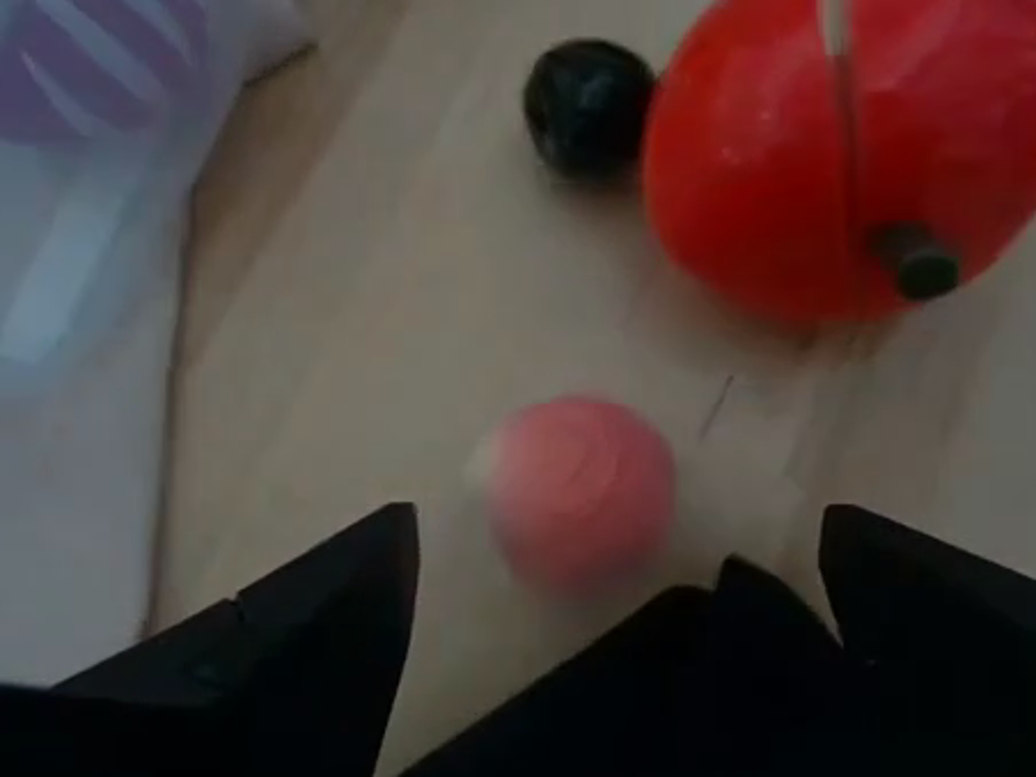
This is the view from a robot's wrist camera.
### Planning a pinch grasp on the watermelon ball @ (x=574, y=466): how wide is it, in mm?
30

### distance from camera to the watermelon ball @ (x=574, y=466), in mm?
113

